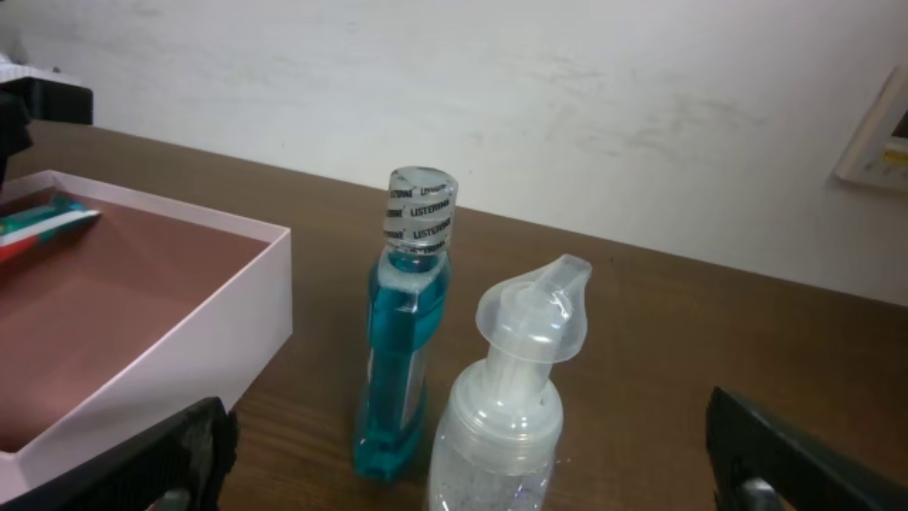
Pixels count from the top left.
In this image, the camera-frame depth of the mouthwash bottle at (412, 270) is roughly 209 millimetres.
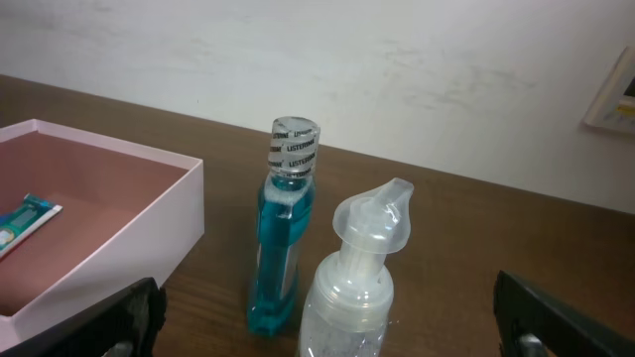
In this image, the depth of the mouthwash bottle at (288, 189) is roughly 209 millimetres.
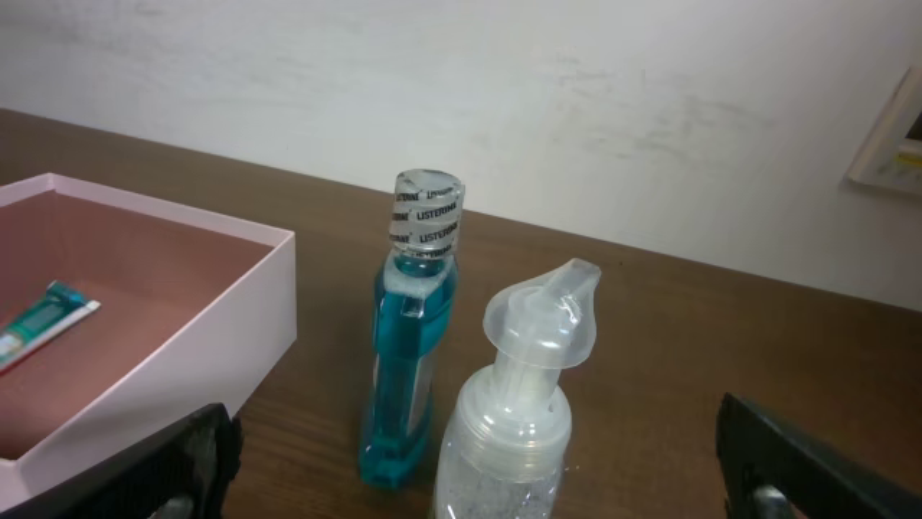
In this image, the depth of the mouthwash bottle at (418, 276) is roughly 209 millimetres.
